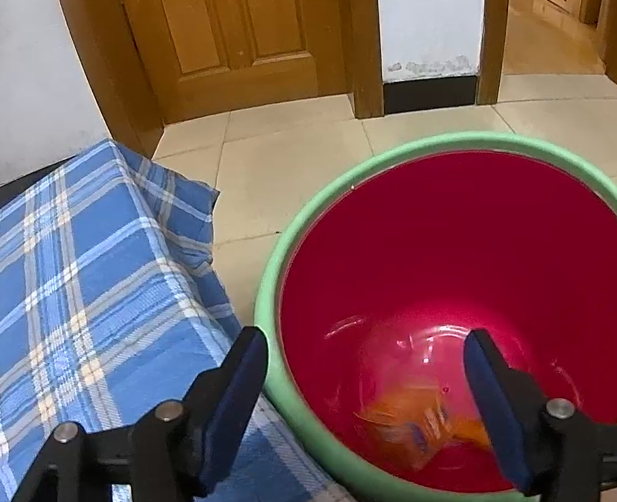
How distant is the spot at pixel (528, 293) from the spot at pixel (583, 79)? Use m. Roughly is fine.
Going straight from the spot at pixel (583, 79) to the spot at pixel (528, 293) covers 1.70 metres.
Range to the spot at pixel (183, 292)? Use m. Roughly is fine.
The spot at pixel (183, 292) lies at roughly 0.19 metres from the camera.
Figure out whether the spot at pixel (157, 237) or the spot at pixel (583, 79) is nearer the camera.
For the spot at pixel (583, 79) versus the spot at pixel (157, 237), closer to the camera is the spot at pixel (157, 237).
